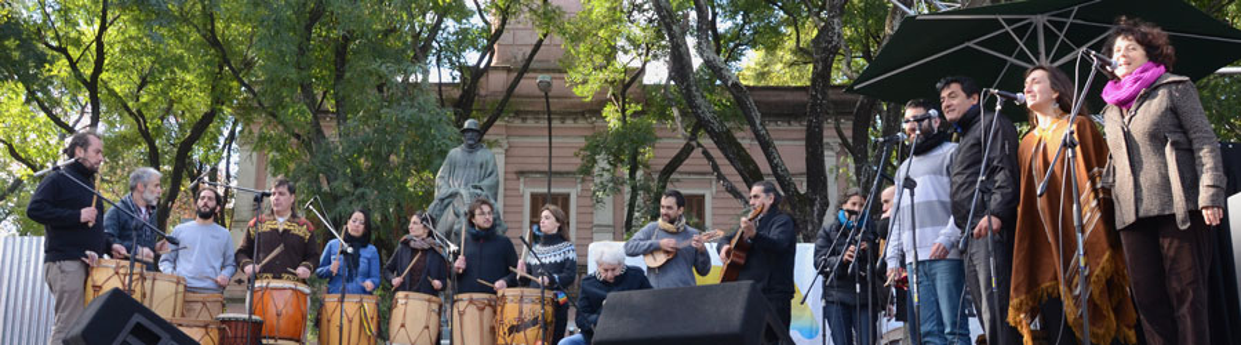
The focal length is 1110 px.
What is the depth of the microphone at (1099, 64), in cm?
523.0
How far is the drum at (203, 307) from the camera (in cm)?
883.6
